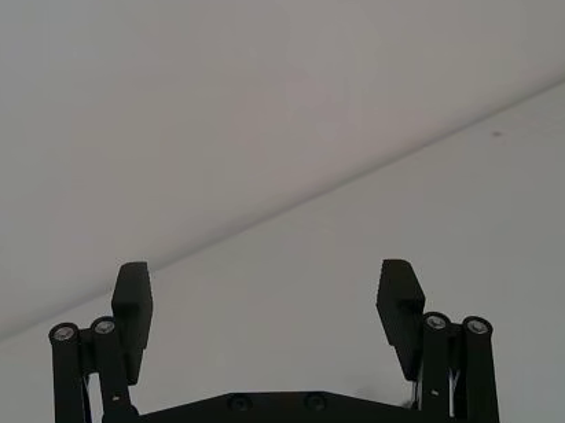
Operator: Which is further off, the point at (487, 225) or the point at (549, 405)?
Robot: point at (487, 225)
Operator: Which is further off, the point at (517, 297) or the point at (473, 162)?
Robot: point at (473, 162)
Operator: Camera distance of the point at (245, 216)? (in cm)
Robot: 45.8
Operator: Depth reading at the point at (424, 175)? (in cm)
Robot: 45.0
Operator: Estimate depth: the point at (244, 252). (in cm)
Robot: 39.9
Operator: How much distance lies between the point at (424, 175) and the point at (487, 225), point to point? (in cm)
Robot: 8.6
